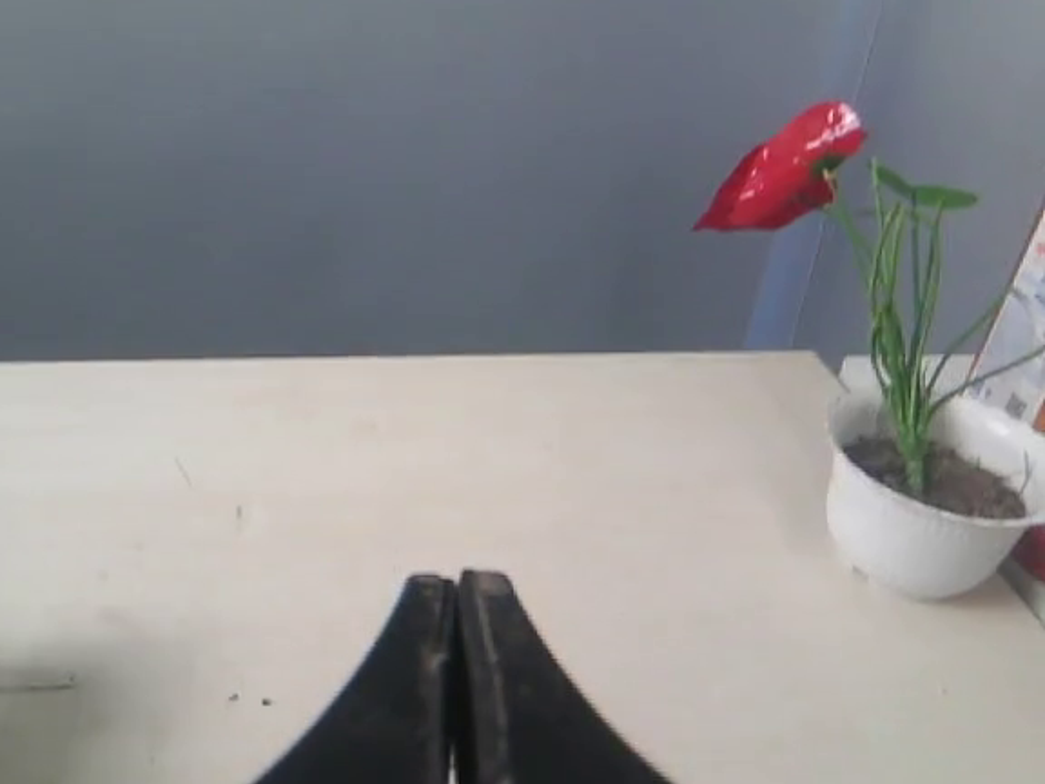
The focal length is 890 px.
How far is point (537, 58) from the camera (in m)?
0.894
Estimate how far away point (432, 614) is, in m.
0.102
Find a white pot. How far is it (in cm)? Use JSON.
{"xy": [918, 518], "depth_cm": 47.6}
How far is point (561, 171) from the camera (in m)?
0.962
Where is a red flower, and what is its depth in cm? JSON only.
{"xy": [786, 164], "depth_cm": 64.3}
